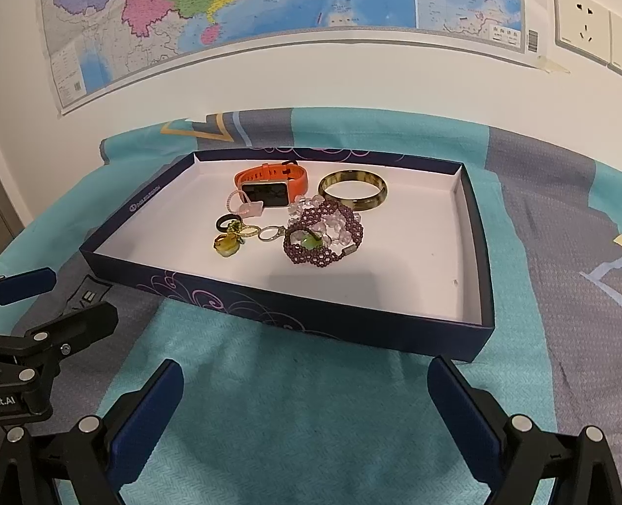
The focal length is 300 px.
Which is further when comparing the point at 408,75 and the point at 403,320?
the point at 408,75

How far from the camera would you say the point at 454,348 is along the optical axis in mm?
131

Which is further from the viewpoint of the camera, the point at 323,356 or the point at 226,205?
the point at 226,205

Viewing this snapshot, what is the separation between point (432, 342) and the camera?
0.436ft

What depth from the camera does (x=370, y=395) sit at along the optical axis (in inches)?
5.16

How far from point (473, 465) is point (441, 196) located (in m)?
0.24

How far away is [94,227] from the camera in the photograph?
28.4 centimetres

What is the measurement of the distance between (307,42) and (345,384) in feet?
1.25

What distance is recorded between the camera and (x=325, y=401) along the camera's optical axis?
0.13 m

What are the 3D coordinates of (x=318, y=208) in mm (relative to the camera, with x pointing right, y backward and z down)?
(6, -231, -34)

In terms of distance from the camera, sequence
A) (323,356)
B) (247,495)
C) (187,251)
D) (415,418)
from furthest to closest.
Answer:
(187,251), (323,356), (415,418), (247,495)

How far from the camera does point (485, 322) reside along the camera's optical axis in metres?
0.13

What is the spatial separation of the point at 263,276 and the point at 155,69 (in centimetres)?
44.1

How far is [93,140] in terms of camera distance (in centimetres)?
52.8

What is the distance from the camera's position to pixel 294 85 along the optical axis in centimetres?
36.1

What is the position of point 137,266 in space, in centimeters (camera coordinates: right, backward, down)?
(-11.5, -17.6, 0.7)

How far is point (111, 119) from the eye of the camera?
1.561ft

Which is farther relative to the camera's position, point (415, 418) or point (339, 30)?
point (339, 30)

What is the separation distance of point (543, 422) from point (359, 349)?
11.1 centimetres

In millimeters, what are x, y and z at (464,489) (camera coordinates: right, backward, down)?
(68, -87, 100)

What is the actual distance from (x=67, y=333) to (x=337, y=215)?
0.19 metres

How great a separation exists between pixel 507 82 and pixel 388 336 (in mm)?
343

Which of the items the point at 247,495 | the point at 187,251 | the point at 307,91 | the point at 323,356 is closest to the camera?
the point at 247,495
